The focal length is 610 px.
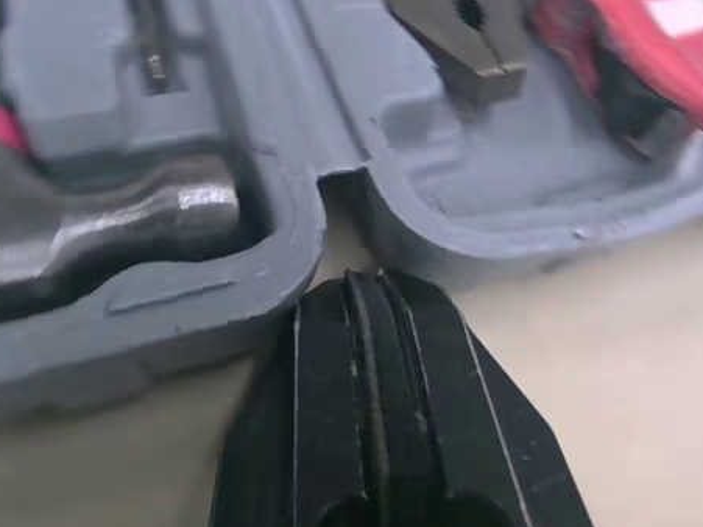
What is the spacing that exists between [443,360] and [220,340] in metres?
0.033

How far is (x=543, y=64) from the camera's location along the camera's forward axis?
0.422 ft

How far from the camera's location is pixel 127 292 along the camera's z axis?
0.081 metres

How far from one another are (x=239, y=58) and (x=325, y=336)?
0.200ft

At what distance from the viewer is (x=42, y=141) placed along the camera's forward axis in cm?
10.1

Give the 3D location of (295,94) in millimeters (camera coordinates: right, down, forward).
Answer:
(-10, -30, 106)

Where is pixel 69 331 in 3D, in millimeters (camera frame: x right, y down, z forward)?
(-36, 9, 78)

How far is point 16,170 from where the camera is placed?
9.1 cm

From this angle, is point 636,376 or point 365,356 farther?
point 636,376

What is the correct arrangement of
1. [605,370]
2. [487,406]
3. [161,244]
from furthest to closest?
[605,370] → [161,244] → [487,406]

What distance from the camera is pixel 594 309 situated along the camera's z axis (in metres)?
0.112

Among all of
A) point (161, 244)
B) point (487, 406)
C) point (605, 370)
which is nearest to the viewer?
point (487, 406)

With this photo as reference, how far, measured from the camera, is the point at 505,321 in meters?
0.108

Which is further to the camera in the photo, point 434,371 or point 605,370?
point 605,370

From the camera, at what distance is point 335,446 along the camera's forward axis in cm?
6.1

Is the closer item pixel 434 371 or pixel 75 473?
pixel 434 371

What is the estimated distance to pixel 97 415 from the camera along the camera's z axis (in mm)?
92

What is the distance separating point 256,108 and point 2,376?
0.184 feet

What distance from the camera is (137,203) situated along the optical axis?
0.289ft

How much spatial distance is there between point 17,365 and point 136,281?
0.69 inches

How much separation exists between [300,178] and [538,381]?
5.3 centimetres

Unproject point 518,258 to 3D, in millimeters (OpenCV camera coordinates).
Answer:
(25, -1, 95)
